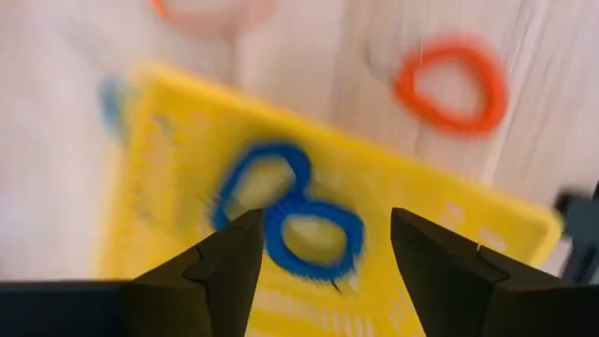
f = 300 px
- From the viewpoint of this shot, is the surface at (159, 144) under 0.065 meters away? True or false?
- False
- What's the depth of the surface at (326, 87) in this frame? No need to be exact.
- About 15 centimeters
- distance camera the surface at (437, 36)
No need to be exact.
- About 14 centimeters
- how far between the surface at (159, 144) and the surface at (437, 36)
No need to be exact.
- About 14 centimeters
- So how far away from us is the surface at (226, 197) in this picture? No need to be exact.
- About 16 centimeters
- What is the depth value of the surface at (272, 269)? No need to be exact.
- About 17 centimeters
